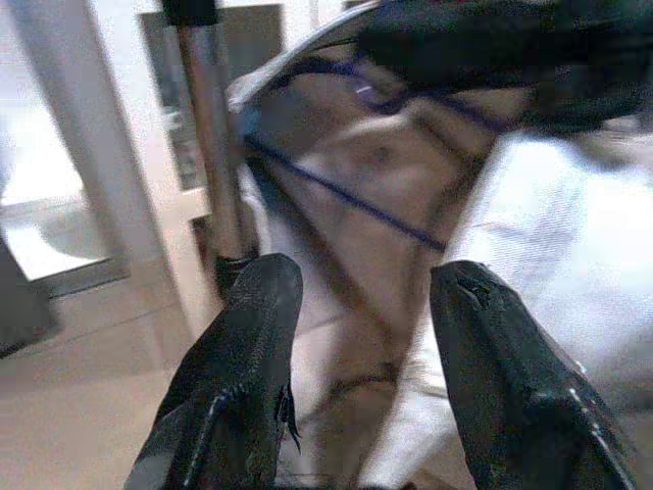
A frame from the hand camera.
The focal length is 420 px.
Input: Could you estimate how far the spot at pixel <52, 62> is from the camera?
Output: 89.9 cm
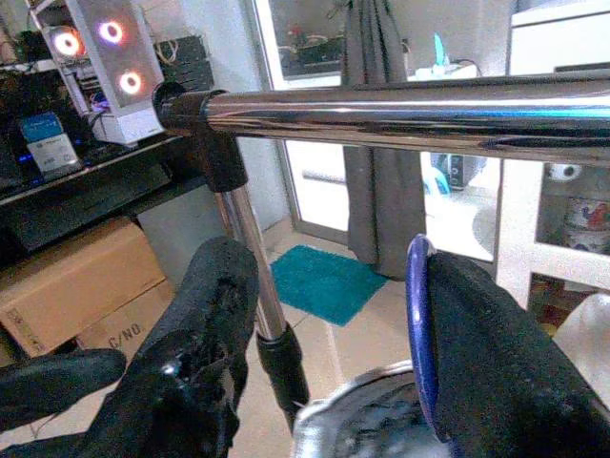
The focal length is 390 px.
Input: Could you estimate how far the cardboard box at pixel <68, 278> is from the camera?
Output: 110.8 cm
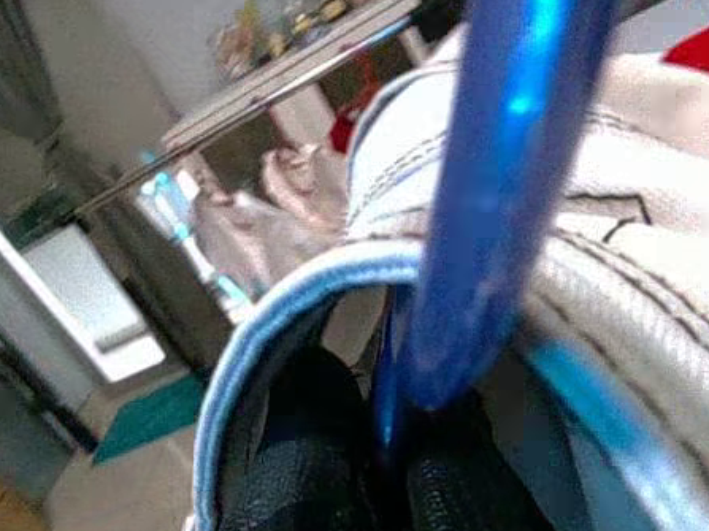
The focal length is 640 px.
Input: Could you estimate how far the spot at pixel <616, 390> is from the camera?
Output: 6.3 cm
